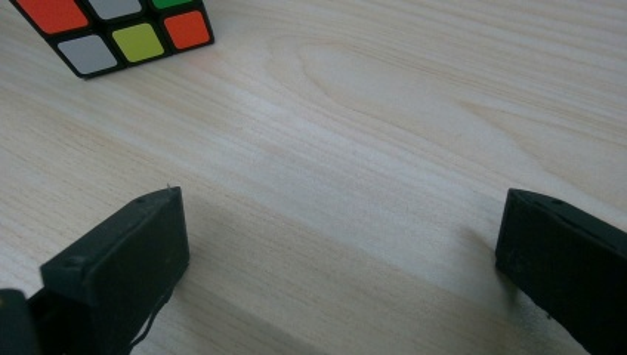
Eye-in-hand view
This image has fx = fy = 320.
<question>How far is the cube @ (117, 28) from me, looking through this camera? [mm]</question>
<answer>The depth is 116 millimetres.</answer>
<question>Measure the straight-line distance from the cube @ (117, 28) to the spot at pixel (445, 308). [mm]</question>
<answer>roughly 144 millimetres</answer>
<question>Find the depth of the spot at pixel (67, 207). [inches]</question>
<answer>I'd say 4.1 inches.</answer>
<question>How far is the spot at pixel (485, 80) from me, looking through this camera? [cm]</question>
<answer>The spot at pixel (485, 80) sits about 12.9 centimetres away.</answer>
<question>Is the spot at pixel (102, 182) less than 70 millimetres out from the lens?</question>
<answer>Nope.</answer>
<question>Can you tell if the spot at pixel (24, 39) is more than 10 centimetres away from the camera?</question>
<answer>Yep.</answer>
